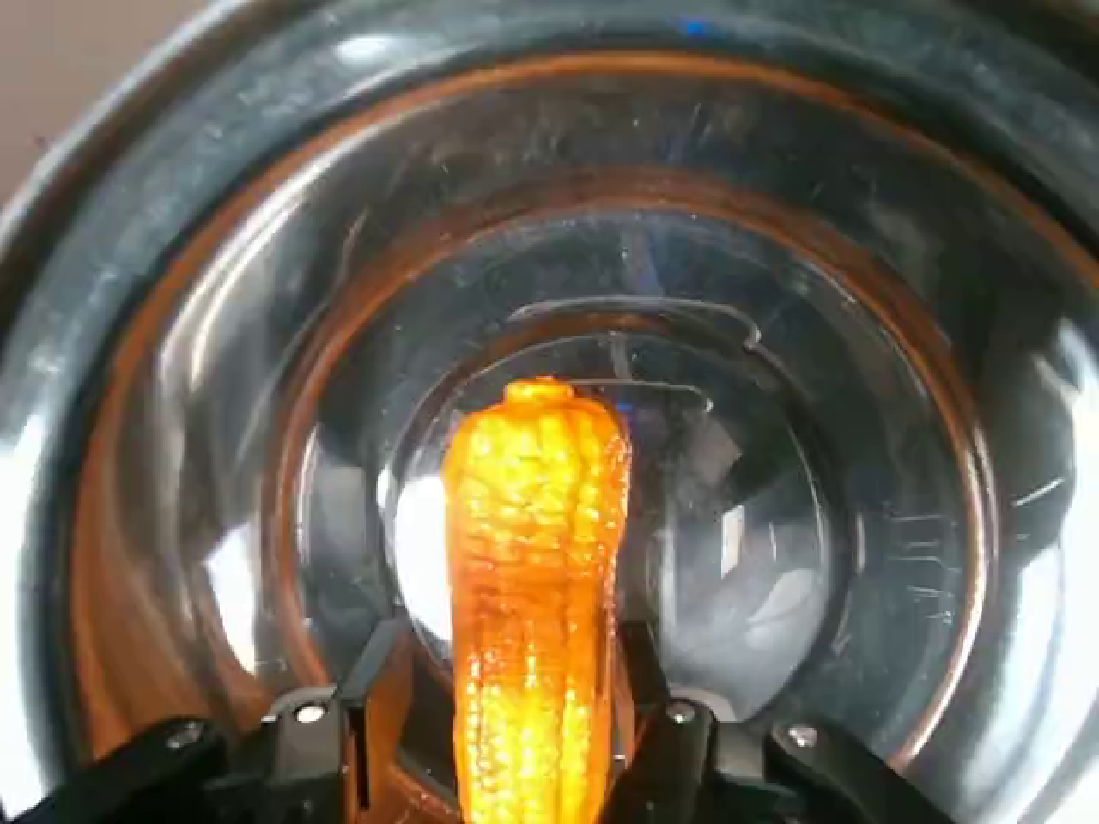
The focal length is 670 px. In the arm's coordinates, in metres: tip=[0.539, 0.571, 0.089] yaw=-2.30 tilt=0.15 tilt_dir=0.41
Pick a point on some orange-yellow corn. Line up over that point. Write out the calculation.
Orange-yellow corn: pixel (533, 582)
Where the gripper would land: (515, 647)
Gap right in the image: about 0.007 m
Gap up in the image: about 0.018 m
Image right, in the arm's axes = (cos(yaw), sin(yaw)) = (cos(-2.30), sin(-2.30)) = (-0.666, -0.746)
Image up, in the arm's axes = (-sin(yaw), cos(yaw)) = (0.746, -0.666)
Move = gap right * image right + gap up * image up = 0.007 * (-0.666, -0.746) + 0.018 * (0.746, -0.666) = (0.009, -0.017) m
New position = tip + move = (0.539, 0.571) + (0.009, -0.017) = (0.548, 0.554) m
Distance to move = sqrt(0.009^2 + (-0.017)^2) = 0.019 m
Lined up before the move (within 0.02 m)? 0.019 < 0.02, so yes
